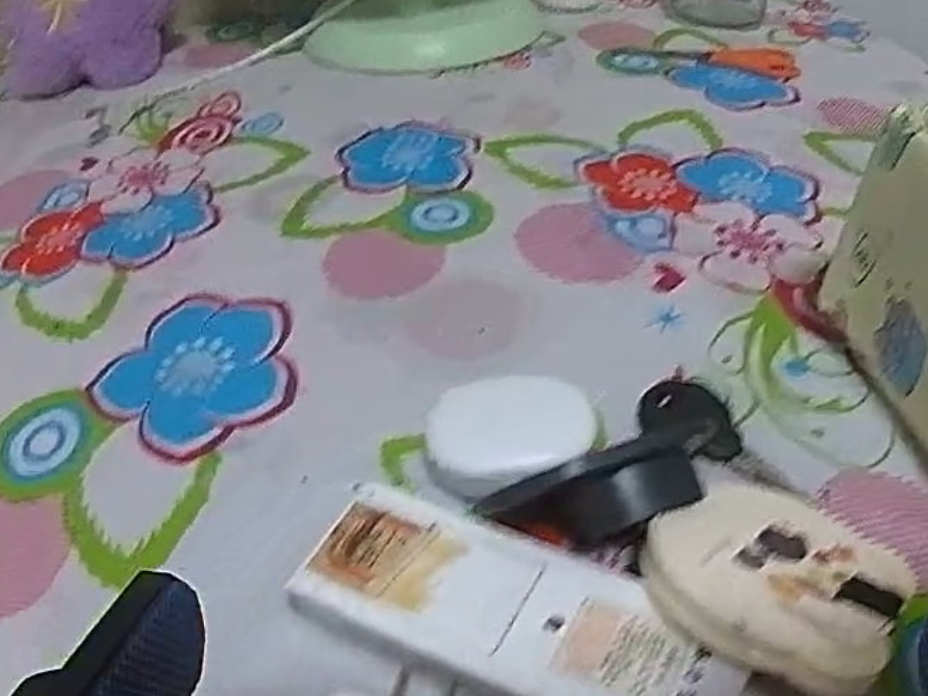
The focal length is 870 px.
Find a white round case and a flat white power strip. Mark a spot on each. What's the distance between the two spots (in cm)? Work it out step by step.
White round case: pixel (512, 435), depth ≈ 26.4 cm
Flat white power strip: pixel (519, 617), depth ≈ 21.1 cm
Offset in the image plane ≈ 4.1 cm
Depth offset = 26.4 − 21.1 = 5.3 cm
Straight-line distance = √(offset in the image plane² + depth offset²) = √(4.1² + 5.3²) = 6.7 cm
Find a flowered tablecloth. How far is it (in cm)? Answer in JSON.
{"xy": [210, 224], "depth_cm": 39.3}
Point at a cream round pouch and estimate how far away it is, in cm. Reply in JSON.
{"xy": [779, 589], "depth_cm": 21.1}
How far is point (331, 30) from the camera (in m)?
0.559
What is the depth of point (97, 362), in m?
0.313
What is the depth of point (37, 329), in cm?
32.9
